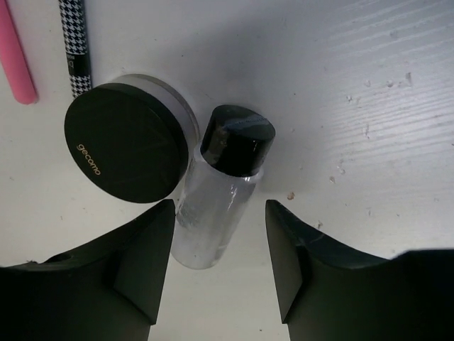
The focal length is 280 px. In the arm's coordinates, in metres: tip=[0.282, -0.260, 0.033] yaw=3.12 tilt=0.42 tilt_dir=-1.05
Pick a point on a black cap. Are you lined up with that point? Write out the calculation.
Black cap: pixel (238, 136)
Going straight down, the gripper lands at: (218, 204)
Gap right in the image ≈ 0.013 m
Gap up in the image ≈ 0.045 m
Image right, in the arm's axes = (cos(yaw), sin(yaw)) = (cos(3.12), sin(3.12)) = (-1.000, 0.022)
Image up, in the arm's axes = (-sin(yaw), cos(yaw)) = (-0.022, -1.000)
Move = gap right * image right + gap up * image up = 0.013 * (-1.000, 0.022) + 0.045 * (-0.022, -1.000) = (-0.014, -0.045) m
New position = tip + move = (0.282, -0.260) + (-0.014, -0.045) = (0.268, -0.305) m
Distance to move = sqrt((-0.014)^2 + (-0.045)^2) = 0.047 m
Lined up (within 0.02 m)? 0.047 >= 0.02, so no
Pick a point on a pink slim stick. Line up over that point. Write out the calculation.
Pink slim stick: pixel (11, 55)
Going straight down, the gripper lands at: (218, 204)
Gap right in the image ≈ -0.112 m
Gap up in the image ≈ 0.072 m
Image right, in the arm's axes = (cos(yaw), sin(yaw)) = (cos(3.12), sin(3.12)) = (-1.000, 0.022)
Image up, in the arm's axes = (-sin(yaw), cos(yaw)) = (-0.022, -1.000)
Move = gap right * image right + gap up * image up = -0.112 * (-1.000, 0.022) + 0.072 * (-0.022, -1.000) = (0.110, -0.074) m
New position = tip + move = (0.282, -0.260) + (0.110, -0.074) = (0.392, -0.334) m
Distance to move = sqrt(0.110^2 + (-0.074)^2) = 0.133 m
Lined up to begin with (within 0.02 m)? 0.133 >= 0.02, so no
